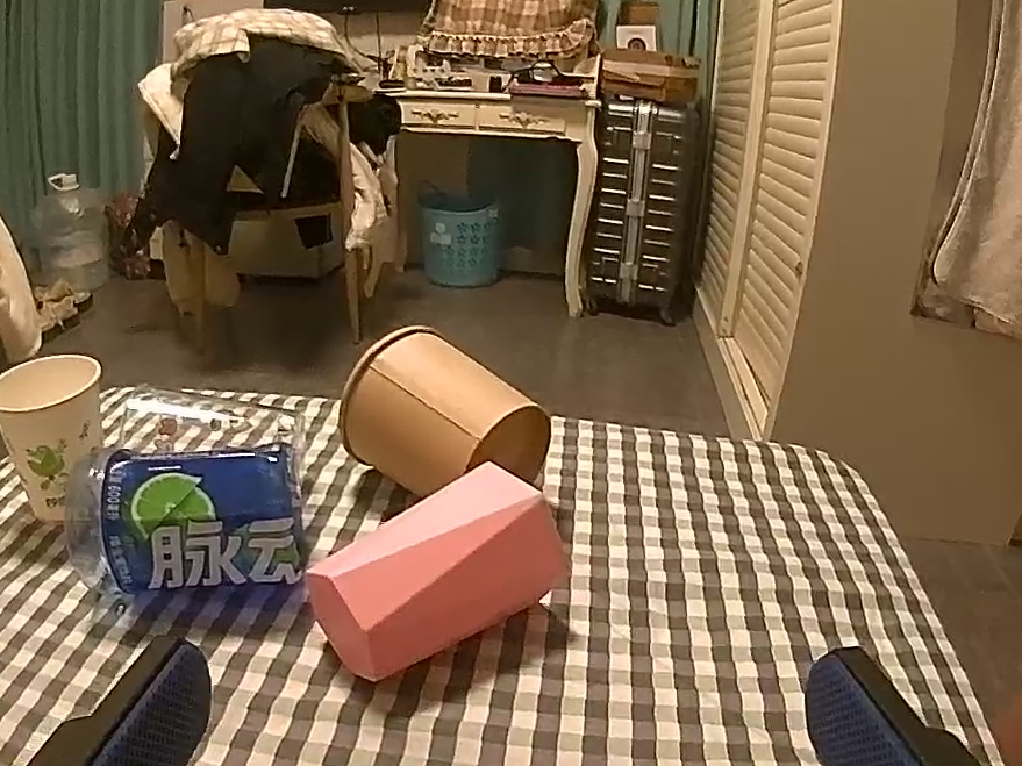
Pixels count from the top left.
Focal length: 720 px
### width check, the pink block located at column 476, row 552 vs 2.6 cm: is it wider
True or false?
true

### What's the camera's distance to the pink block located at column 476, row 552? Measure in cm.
27.6 cm from the camera.

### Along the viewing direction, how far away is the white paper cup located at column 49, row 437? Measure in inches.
The camera is 12.5 in from the white paper cup located at column 49, row 437.

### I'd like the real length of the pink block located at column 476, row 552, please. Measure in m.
Best guess, 0.103 m.

